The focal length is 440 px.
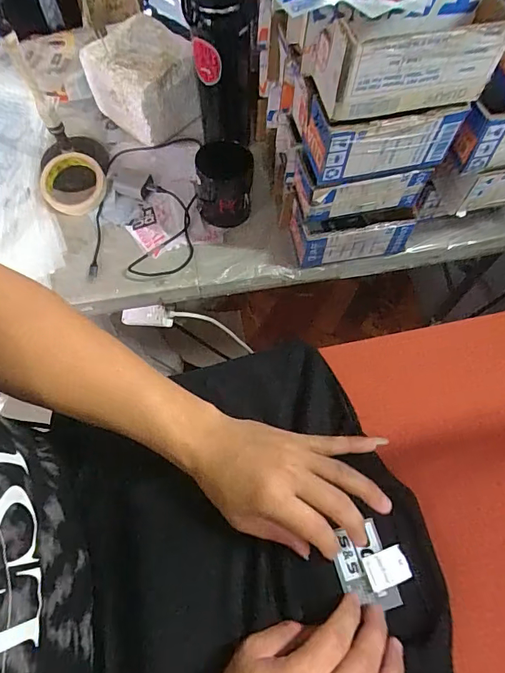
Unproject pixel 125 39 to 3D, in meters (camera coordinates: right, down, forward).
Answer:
(-0.197, -0.461, 0.675)

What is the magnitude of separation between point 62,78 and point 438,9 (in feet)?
2.208

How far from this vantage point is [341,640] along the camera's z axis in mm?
303

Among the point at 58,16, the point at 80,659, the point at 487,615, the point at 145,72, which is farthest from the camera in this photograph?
the point at 58,16

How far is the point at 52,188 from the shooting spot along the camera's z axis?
27.49 inches

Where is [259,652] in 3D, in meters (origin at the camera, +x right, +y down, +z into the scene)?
(0.005, 0.226, 0.311)

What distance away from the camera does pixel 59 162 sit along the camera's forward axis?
2.274 ft

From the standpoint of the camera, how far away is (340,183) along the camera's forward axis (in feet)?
1.635

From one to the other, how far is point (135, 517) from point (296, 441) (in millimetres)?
162

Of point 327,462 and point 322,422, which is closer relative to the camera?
point 327,462

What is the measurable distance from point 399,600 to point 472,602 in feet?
0.228

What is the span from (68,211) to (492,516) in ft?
2.263

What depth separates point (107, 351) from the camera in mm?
342

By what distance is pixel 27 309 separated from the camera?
313 mm

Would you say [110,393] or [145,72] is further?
[145,72]

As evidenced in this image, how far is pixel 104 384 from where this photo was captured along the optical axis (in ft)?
1.098

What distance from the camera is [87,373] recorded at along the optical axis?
33.0 cm

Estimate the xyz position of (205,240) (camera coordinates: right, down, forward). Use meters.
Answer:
(-0.072, -0.146, 0.663)

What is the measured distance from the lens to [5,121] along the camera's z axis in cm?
75.6

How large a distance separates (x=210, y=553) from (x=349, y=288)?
1.164m

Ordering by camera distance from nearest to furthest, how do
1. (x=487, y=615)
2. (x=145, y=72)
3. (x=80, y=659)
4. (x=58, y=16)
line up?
(x=80, y=659)
(x=487, y=615)
(x=145, y=72)
(x=58, y=16)

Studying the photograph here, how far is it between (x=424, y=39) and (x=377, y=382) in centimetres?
29.7

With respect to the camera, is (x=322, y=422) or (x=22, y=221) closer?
(x=322, y=422)
